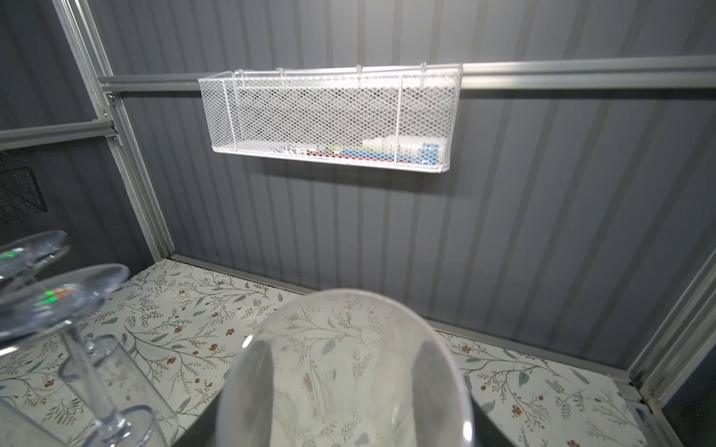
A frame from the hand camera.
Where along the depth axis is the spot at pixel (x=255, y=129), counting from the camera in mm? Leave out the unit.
397
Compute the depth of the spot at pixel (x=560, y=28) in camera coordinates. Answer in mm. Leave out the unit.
319
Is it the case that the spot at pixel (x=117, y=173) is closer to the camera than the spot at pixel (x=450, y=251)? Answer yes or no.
no
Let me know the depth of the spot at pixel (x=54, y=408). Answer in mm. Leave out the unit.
416
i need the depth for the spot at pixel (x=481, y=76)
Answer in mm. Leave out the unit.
353
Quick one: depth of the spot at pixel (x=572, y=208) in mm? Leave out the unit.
394
